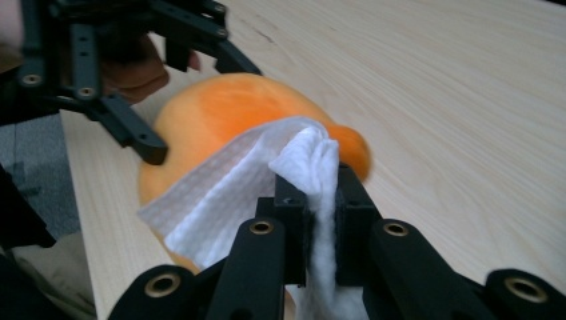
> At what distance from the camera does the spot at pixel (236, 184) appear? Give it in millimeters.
about 100 millimetres
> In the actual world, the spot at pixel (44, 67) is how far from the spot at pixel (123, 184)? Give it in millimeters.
about 130 millimetres
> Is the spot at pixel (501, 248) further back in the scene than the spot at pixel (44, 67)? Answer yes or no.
yes
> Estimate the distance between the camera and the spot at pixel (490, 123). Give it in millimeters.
about 253 millimetres
